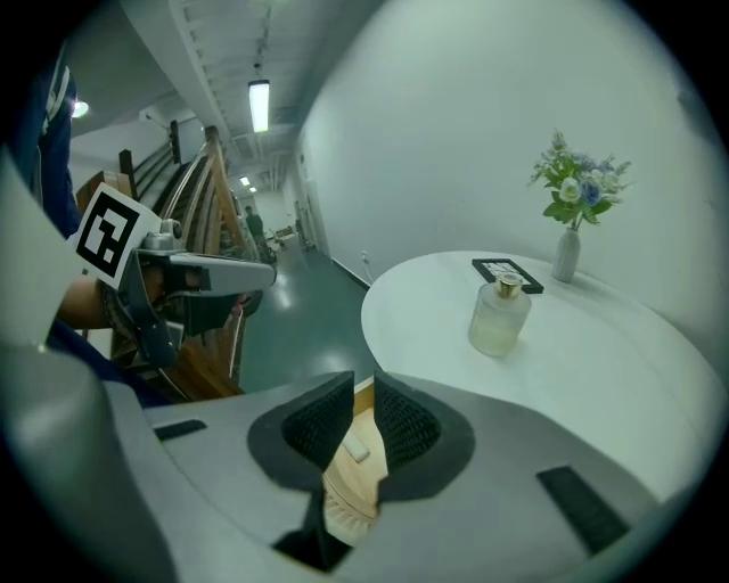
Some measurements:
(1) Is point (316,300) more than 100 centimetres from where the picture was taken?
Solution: Yes
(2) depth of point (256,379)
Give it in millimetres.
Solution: 949 millimetres
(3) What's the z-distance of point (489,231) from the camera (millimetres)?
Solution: 536 millimetres
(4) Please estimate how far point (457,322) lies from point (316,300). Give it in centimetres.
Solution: 163.0 centimetres
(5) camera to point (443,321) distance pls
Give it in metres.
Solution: 0.258 metres
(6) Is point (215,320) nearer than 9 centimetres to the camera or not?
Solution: No
